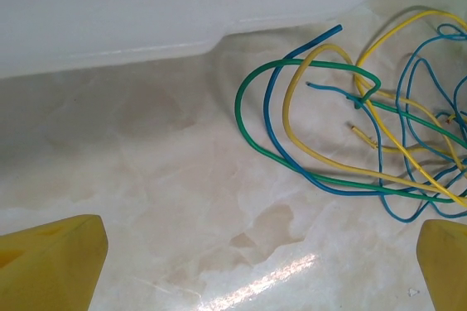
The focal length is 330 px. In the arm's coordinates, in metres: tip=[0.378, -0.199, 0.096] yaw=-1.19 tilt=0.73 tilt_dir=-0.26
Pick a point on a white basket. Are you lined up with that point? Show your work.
White basket: at (141, 2)
Spot straight below the gripper: (187, 198)
Offset right in the picture ≈ -0.039 m
Offset up in the picture ≈ 0.050 m
Picture right, in the arm's axes = (cos(yaw), sin(yaw)) = (cos(-1.19), sin(-1.19)) = (0.372, -0.928)
Picture up, in the arm's axes = (-sin(yaw), cos(yaw)) = (0.928, 0.372)
Move = offset right × picture right + offset up × picture up = -0.039 × (0.372, -0.928) + 0.050 × (0.928, 0.372) = (0.032, 0.055) m
Target = tip + move = (0.378, -0.199) + (0.032, 0.055) = (0.410, -0.144) m
Length of the move = √(0.032² + 0.055²) = 0.064 m
Lined up (within 0.02 m)? 0.064 ≥ 0.02, so no
